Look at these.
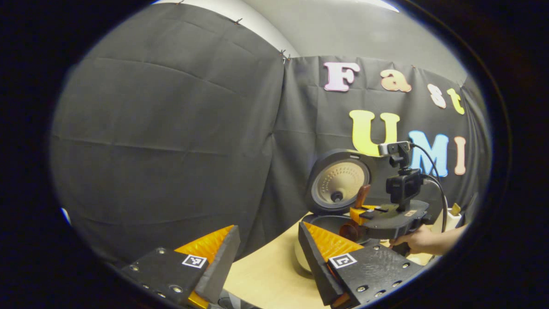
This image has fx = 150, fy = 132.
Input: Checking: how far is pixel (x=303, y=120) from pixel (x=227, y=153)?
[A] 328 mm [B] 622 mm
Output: B
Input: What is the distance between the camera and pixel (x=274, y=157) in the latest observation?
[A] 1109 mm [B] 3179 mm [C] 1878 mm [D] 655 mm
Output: A
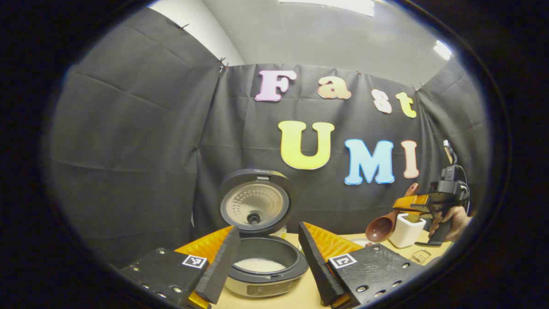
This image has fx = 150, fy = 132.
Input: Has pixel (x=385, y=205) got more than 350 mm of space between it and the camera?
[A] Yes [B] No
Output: A
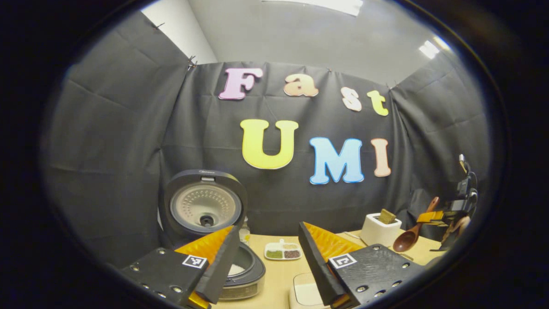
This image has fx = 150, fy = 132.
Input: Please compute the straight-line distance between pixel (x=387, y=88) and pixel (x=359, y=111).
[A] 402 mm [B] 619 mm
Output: B
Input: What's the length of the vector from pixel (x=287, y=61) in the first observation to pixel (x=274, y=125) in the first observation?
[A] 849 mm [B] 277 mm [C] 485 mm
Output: A
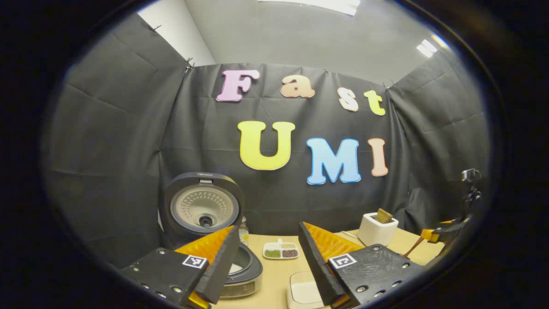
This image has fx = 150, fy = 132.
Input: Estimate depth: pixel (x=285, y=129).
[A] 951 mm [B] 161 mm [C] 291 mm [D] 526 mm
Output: A
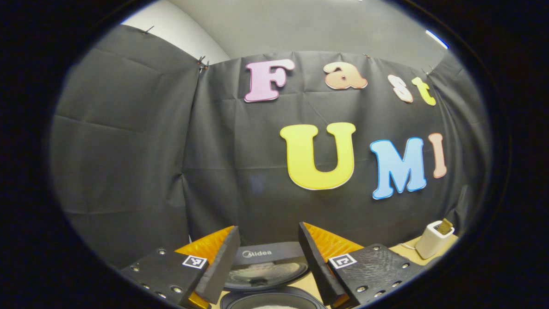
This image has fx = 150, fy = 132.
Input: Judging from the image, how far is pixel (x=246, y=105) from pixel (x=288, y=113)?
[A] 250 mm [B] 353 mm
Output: A
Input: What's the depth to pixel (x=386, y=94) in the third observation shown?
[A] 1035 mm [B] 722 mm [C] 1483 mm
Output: A
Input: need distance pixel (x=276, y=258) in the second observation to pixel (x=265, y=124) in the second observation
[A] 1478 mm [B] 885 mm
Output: B
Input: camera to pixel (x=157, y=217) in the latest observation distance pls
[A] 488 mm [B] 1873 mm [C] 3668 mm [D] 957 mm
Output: A
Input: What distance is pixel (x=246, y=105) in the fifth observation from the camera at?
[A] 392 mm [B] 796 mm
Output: B
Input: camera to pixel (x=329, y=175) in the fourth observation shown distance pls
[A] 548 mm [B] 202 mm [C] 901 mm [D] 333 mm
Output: C
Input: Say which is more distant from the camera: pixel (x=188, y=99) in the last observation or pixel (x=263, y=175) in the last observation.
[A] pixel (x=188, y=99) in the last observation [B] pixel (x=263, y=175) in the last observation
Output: A
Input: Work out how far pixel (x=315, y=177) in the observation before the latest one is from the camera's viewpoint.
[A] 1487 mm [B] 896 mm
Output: B
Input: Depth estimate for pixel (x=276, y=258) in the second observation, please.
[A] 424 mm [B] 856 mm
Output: A
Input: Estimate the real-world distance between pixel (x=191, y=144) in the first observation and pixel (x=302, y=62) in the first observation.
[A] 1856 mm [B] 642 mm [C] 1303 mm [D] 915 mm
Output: C
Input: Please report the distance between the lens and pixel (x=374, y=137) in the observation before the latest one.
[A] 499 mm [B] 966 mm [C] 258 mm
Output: B
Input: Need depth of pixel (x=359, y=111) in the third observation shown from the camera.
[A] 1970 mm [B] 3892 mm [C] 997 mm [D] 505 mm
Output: C
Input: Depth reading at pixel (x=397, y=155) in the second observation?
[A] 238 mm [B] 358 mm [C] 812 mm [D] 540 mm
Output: C
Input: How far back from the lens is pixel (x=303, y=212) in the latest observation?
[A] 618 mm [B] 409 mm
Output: A
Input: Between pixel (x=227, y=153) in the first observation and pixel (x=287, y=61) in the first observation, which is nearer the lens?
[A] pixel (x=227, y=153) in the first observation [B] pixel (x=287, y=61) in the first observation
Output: A
